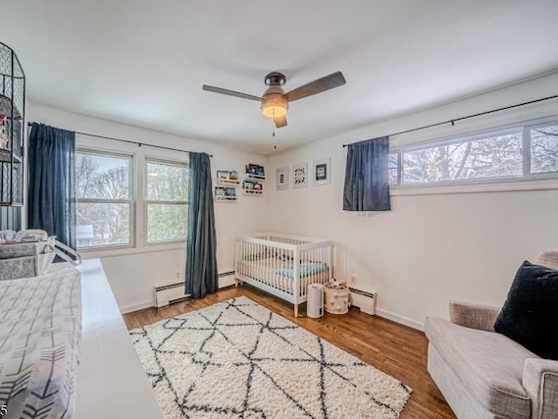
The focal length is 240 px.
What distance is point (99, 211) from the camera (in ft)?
8.85

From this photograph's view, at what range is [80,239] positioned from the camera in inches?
101

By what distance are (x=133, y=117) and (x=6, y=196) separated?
5.81 ft

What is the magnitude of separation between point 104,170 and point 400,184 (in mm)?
3464

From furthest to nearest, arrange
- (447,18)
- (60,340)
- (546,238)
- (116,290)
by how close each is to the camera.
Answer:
(116,290)
(546,238)
(447,18)
(60,340)

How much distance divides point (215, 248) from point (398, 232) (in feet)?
7.97

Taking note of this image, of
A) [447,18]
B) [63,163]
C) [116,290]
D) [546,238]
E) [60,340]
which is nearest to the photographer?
[60,340]

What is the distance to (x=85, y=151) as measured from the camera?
102 inches

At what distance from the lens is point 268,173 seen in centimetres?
438

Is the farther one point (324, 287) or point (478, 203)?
point (324, 287)

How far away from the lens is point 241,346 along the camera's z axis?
2.11 meters

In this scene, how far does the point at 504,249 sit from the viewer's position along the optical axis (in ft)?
6.90

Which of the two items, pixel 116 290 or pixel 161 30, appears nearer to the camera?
pixel 161 30

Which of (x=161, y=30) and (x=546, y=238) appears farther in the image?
(x=546, y=238)

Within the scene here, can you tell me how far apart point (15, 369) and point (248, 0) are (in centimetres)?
159

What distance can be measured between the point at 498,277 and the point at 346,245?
1453 millimetres

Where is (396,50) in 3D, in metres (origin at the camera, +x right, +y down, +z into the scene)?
(0.76, -1.04, 1.59)

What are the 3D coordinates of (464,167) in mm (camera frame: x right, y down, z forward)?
(1757, -402, 2357)

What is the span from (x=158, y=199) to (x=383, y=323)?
3.16 metres

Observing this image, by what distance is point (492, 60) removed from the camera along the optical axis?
5.62ft

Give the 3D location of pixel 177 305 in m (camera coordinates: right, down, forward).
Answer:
(-1.33, 1.24, 2.99)

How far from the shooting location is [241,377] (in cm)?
174

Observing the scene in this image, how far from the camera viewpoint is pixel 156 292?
2935mm
